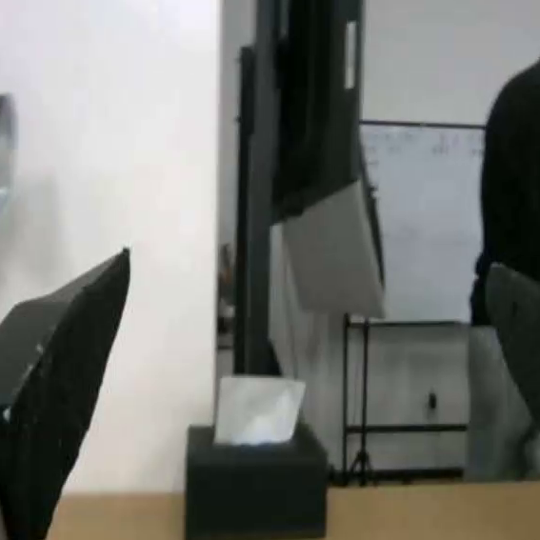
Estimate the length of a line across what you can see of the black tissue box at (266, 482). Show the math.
Physical span ≈ 19.5 cm
Edge pixels: (186, 485), (327, 481)
Span in pixels = √((327 - 186)² + (485 - 481)²) = 141 px
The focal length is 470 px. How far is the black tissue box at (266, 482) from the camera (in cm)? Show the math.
Depth = focal length · physical span / span in pixels = 470 · 19.5 / 141 = 65.0 cm
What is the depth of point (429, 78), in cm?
310.7
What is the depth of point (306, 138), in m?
0.844
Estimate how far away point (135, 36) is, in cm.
77.2
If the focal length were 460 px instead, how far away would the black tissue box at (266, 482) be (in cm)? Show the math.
Depth = focal length · physical span / span in pixels = 460 · 19.5 / 141 = 63.6 cm
